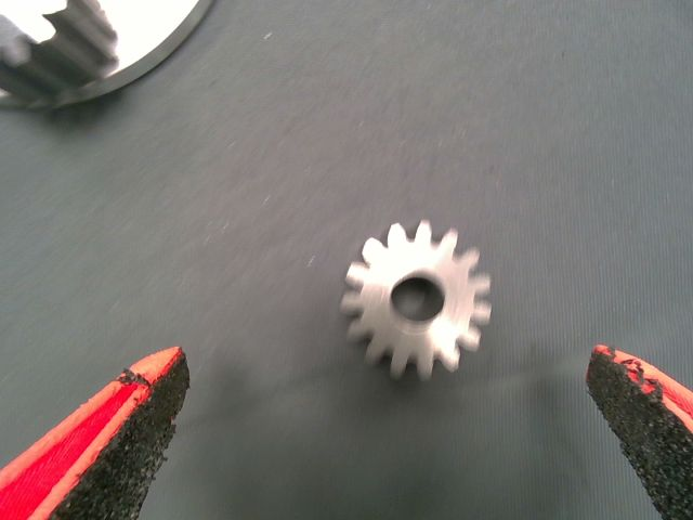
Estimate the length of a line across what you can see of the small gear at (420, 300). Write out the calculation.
Real span: about 3.7 cm
Opposite edges: (342, 300), (476, 300)
Span in the image = 476 - 342 = 134 px
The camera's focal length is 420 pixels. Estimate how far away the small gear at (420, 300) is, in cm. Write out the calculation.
Depth = focal length * real span / span in the image = 420 * 3.7 / 134 = 11.6 cm
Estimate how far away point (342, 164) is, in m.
0.14
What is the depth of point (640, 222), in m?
0.14
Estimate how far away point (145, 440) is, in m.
0.08
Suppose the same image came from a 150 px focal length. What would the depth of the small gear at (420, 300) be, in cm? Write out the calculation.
Depth = focal length * real span / span in the image = 150 * 3.7 / 134 = 4.1 cm
